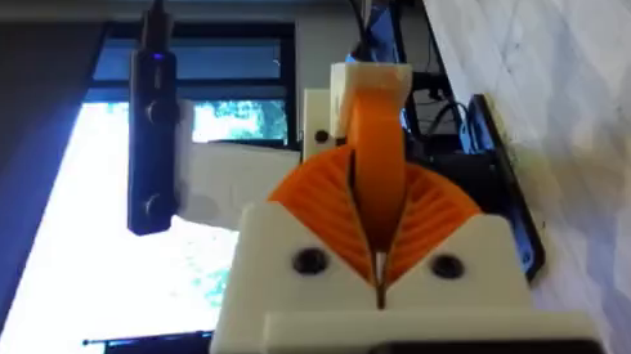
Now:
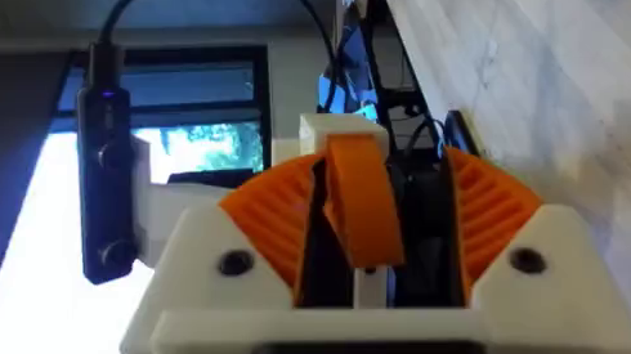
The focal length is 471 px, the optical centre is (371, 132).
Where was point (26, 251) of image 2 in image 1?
[61, 213]
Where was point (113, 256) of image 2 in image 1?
[155, 208]
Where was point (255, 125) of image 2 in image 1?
[280, 103]
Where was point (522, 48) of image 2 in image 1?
[547, 34]
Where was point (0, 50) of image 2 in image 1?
[40, 19]
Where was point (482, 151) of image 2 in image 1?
[502, 135]
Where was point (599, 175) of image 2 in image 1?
[614, 160]
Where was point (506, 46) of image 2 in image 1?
[532, 32]
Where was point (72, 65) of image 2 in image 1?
[107, 36]
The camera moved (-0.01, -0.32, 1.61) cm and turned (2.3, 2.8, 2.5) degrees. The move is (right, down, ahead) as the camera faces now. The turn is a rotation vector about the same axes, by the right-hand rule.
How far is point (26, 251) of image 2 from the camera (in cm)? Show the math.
In image 1: (61, 213)
Lens distortion: small
Corrected for the turn = (61, 213) rotated by (-2.3, -2.8, -2.5) degrees = (29, 250)
Shift in x = 29 - 26 = 3 px, too small to triangulate
Depth ≈ 236.0 cm
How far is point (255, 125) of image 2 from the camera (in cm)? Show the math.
In image 1: (280, 103)
Lens distortion: small
Corrected for the turn = (280, 103) rotated by (-2.3, -2.8, -2.5) degrees = (255, 126)
Shift in y = 126 - 125 = 1 px, too small to triangulate
Depth ≈ 302.5 cm
